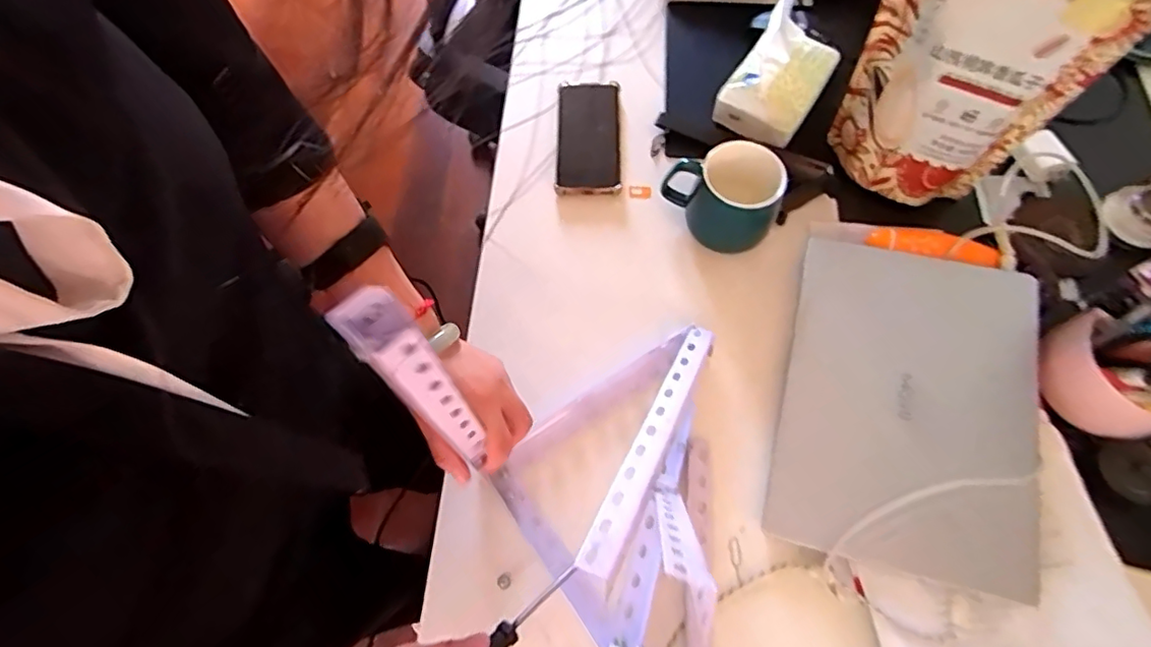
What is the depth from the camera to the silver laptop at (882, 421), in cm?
55.1
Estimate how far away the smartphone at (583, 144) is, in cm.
70.8
